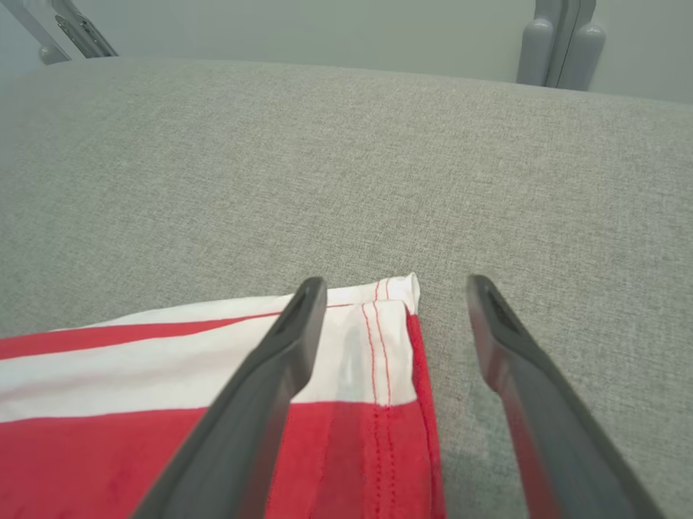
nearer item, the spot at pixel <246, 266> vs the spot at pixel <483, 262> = the spot at pixel <483, 262>
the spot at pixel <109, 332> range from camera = 0.183 m
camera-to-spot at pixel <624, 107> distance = 0.201 m
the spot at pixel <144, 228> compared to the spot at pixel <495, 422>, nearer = the spot at pixel <495, 422>
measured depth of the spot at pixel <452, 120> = 0.222 m
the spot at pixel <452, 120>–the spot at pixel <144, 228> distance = 0.202 m
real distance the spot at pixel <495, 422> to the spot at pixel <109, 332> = 0.181 m
